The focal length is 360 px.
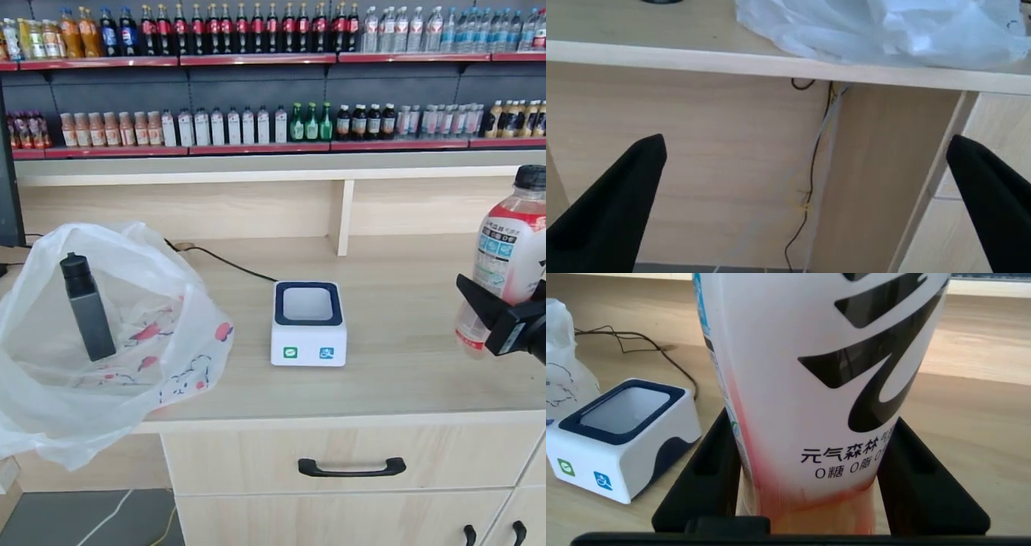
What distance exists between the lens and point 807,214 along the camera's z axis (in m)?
1.042

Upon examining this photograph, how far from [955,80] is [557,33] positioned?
359mm

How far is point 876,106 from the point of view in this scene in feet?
1.985

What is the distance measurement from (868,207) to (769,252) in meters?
0.626

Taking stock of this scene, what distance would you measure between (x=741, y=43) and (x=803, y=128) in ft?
1.870

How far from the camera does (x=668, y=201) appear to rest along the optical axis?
103.3 cm

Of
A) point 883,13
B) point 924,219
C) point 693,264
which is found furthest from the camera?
point 693,264

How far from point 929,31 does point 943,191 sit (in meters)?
0.236

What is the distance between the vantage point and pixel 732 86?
83.9cm

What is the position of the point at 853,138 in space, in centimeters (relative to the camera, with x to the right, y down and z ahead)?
(13.0, 0.7, 73.3)

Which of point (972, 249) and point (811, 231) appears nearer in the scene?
point (972, 249)

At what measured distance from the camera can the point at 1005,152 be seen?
0.397 metres

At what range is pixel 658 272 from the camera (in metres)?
1.153

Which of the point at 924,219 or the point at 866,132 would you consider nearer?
the point at 924,219

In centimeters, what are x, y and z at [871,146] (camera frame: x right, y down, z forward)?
(14.1, 1.9, 62.2)

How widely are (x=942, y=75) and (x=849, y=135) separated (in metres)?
0.437

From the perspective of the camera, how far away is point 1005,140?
1.273 feet

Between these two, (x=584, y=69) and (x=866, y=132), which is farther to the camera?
(x=584, y=69)

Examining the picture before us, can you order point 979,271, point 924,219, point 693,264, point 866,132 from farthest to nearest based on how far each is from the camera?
point 693,264 > point 866,132 > point 979,271 > point 924,219

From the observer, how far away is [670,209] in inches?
41.37

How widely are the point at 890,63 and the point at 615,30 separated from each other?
0.824 ft

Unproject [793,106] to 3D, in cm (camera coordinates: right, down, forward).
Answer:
(1.1, -6.8, 86.8)

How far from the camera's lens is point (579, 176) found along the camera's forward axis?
97.9cm
